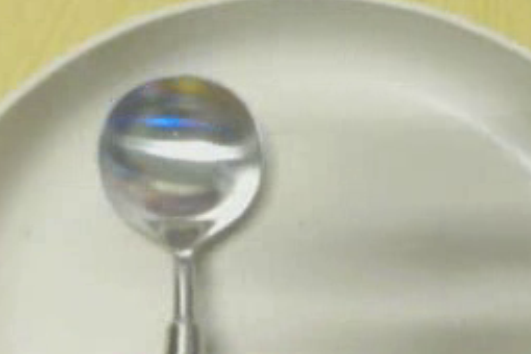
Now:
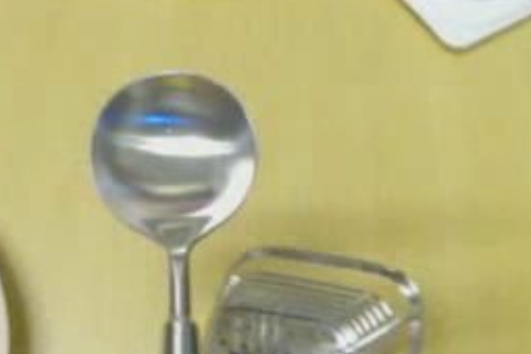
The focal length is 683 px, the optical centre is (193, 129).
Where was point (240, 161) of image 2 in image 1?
moved
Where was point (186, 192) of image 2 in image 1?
moved
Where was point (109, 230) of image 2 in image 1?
out of view
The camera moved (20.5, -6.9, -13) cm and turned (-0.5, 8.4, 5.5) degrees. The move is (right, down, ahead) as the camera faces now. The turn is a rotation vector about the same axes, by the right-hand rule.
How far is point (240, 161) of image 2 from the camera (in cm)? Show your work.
Same point in image 1: it moved, so can't triangulate
Depth by eye ≈ 16.5 cm
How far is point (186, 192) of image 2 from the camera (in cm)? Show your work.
Same point in image 1: it moved, so can't triangulate
Depth by eye ≈ 16.1 cm
